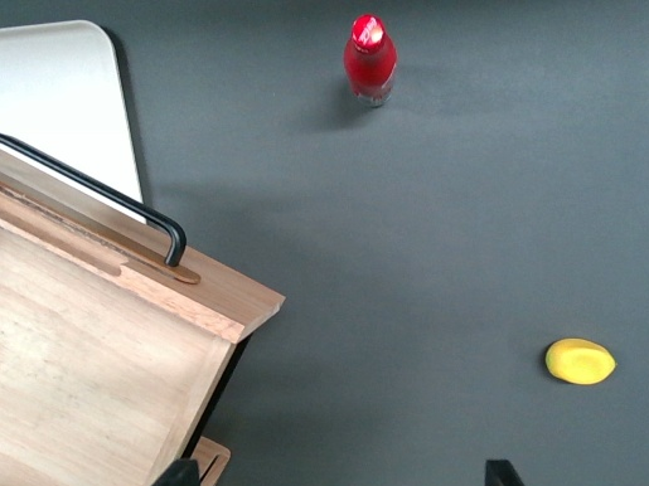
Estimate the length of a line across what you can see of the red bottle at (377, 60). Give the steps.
Physical size ~ 4.9 cm
Edges: (344, 60), (396, 60)
Size in the image = 396 - 344 = 52 px
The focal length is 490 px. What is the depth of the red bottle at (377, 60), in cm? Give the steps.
Depth = focal length * physical size / size in the image = 490 * 4.9 / 52 = 46.2 cm
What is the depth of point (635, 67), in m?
0.568
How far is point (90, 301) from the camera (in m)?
0.424
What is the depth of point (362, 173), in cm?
59.6
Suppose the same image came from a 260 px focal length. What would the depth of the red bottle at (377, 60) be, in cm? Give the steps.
Depth = focal length * physical size / size in the image = 260 * 4.9 / 52 = 24.5 cm
